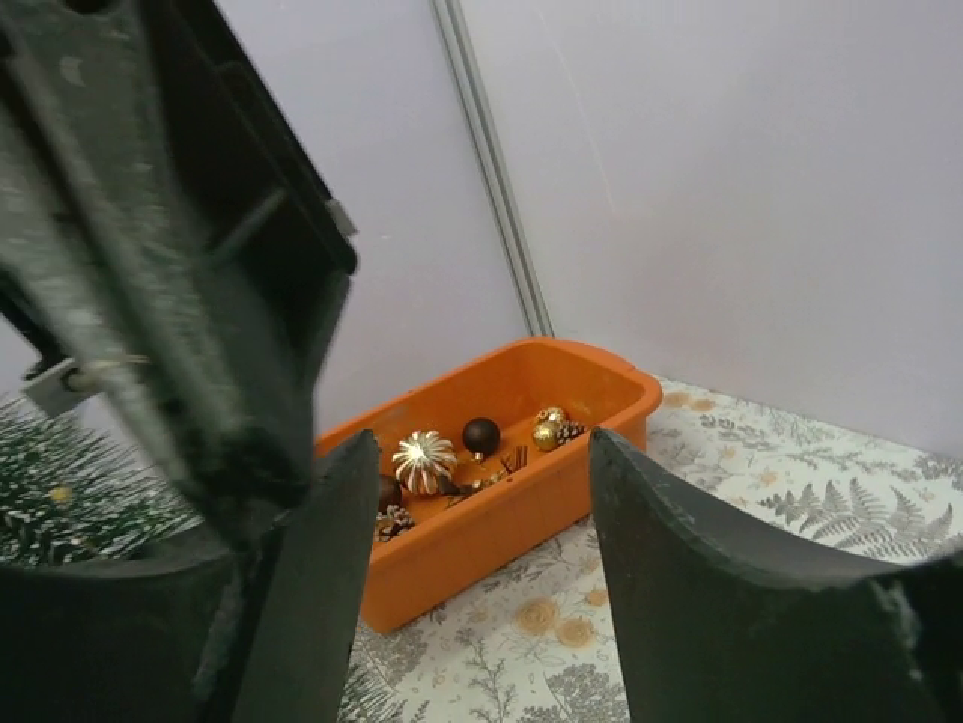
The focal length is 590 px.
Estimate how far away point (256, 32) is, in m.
0.714
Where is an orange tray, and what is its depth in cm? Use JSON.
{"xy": [456, 543], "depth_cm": 50.7}
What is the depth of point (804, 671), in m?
0.054
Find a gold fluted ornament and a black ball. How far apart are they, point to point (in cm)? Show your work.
Gold fluted ornament: at (426, 460), depth ≈ 66.7 cm
Black ball: at (483, 436), depth ≈ 72.6 cm
Gap across the image ≈ 6.7 cm
Depth gap = 72.6 − 66.7 = 5.9 cm
Straight-line distance = √(gap across the image² + depth gap²) = √(6.7² + 5.9²) = 8.9 cm
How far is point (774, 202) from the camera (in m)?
0.546
